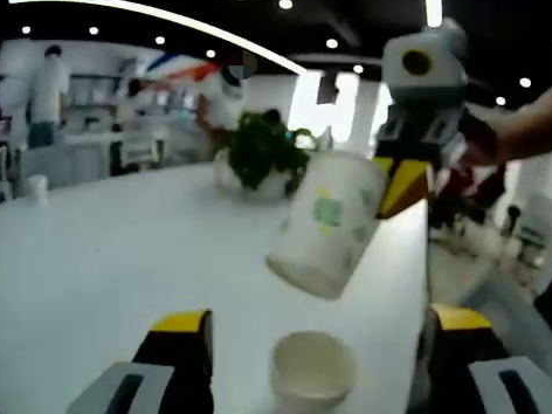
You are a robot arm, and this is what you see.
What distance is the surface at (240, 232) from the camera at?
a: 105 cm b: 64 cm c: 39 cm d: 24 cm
b

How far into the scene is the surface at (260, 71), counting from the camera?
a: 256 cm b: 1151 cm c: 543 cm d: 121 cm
c

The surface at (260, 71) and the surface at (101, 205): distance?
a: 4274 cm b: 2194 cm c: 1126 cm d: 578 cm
d

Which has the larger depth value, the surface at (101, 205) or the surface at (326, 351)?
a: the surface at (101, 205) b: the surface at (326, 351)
a

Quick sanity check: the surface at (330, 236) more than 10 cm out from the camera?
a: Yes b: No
a

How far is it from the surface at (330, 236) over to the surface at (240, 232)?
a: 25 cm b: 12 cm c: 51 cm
c

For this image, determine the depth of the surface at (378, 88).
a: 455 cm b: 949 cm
a

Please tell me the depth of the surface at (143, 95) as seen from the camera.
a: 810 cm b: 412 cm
b

